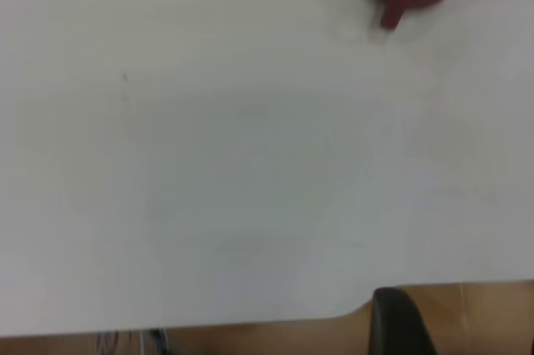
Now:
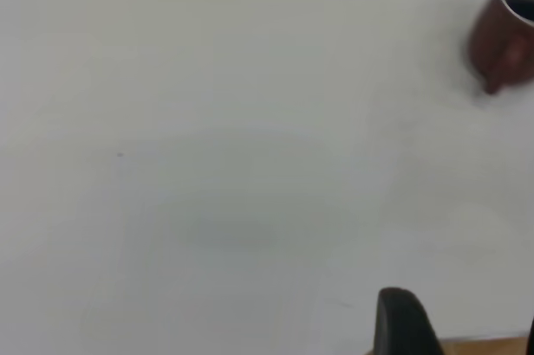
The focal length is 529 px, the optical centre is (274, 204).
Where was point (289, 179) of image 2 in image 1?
[306, 110]
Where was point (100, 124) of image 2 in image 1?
[99, 41]
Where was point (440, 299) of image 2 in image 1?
[457, 242]
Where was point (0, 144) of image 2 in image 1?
out of view
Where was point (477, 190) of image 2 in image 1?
[507, 126]
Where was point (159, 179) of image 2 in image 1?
[166, 107]
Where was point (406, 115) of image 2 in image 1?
[437, 36]
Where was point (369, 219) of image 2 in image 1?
[389, 156]
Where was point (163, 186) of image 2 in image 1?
[170, 115]
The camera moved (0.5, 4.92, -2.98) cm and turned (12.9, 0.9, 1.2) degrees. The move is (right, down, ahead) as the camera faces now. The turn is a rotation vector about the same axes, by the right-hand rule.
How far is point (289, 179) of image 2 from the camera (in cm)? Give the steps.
Same point in image 1: (306, 110)
Lens distortion: small
Without the rotation = (306, 110) rotated by (-12.9, -0.9, -1.2) degrees = (297, 230)
Parallax in y = 230 - 179 = 51 px
Pixels from centre = 230 - 204 = 26 px
Depth = (focal length * move down - pixels from centre * move ahead) / parallax = (529 * 4.92 - 26 * (-2.98)) / 51 = (2602.68 - (-77.48)) / 51 = 2680.16 / 51 = 52.6 cm
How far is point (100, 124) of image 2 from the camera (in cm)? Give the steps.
Same point in image 1: (99, 41)
Lens distortion: small
Without the rotation = (99, 41) rotated by (-12.9, -0.9, -1.2) degrees = (95, 168)
Parallax in y = 168 - 124 = 44 px
Pixels from centre = 168 - 204 = -36 px
Depth = (focal length * move down - pixels from centre * move ahead) / parallax = (529 * 4.92 - (-36) * (-2.98)) / 44 = (2602.68 - 107.28) / 44 = 2495.4 / 44 = 56.7 cm
